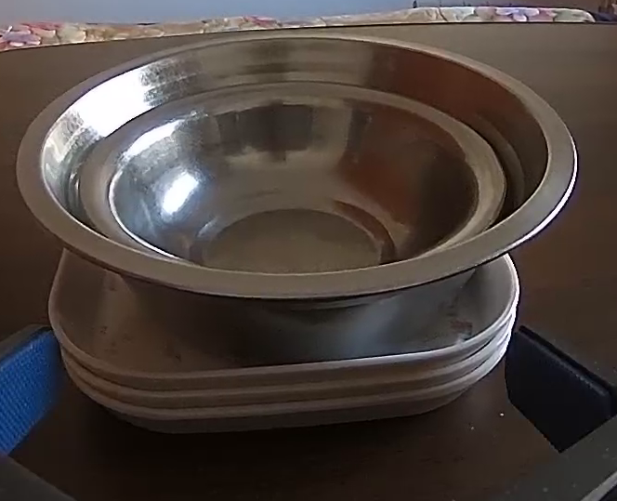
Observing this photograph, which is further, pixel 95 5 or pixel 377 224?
pixel 95 5

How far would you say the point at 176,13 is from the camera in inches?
83.58

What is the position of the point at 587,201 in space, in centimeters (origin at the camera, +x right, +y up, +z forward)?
(13.5, 2.1, 31.6)

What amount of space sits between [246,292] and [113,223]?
0.234ft

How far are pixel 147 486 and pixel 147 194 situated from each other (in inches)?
3.85

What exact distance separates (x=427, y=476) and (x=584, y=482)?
0.409 feet

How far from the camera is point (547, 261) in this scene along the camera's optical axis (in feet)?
0.91

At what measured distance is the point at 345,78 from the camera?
0.26 metres

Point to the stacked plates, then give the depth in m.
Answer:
(282, 388), 0.191 m

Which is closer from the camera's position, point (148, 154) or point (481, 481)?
point (481, 481)

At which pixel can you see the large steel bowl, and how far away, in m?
[296, 160], 0.253 m

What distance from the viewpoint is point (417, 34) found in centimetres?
52.3

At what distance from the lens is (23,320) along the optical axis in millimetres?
251

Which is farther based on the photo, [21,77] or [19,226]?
[21,77]

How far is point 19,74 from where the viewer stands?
0.48 metres

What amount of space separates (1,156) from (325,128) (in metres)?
0.21

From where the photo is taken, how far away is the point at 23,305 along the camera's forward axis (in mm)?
258

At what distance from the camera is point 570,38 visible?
52.0 centimetres

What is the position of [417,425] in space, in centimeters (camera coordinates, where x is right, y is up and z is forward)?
(3.4, -5.5, 20.9)
